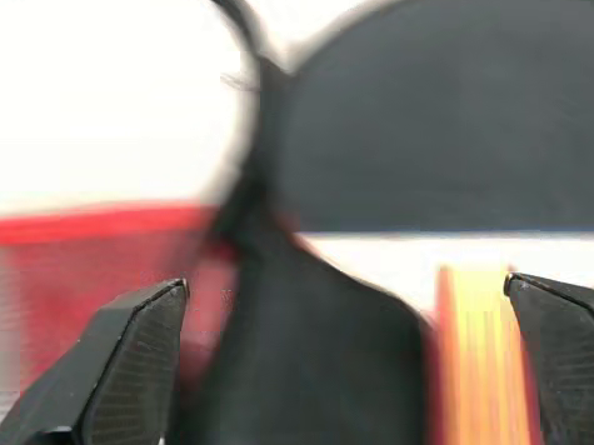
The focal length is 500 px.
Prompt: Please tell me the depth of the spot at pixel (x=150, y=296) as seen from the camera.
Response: 8.7cm

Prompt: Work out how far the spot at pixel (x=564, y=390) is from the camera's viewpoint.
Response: 8.3cm

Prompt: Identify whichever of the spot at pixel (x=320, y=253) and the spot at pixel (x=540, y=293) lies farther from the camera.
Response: The spot at pixel (x=320, y=253)

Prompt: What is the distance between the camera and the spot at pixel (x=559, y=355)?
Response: 8.5cm

